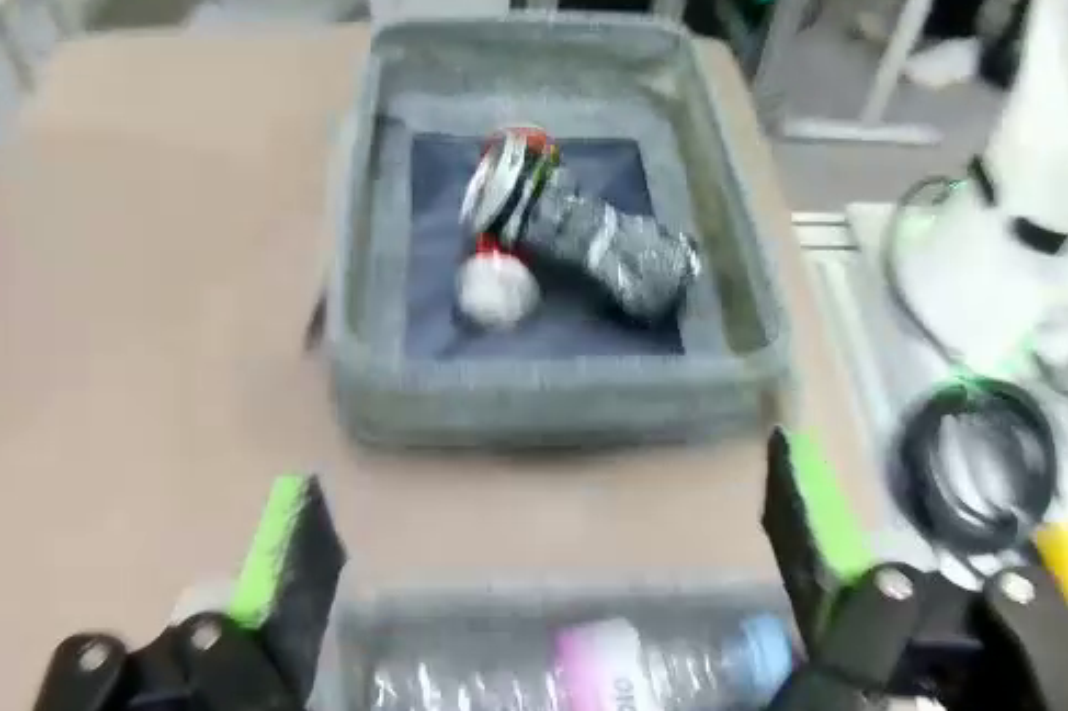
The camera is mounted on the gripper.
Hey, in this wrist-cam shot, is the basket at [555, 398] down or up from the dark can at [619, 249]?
down
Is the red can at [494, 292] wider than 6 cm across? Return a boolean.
false
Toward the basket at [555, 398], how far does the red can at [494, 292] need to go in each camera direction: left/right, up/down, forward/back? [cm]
right 2.9 cm; down 4.4 cm; back 7.2 cm
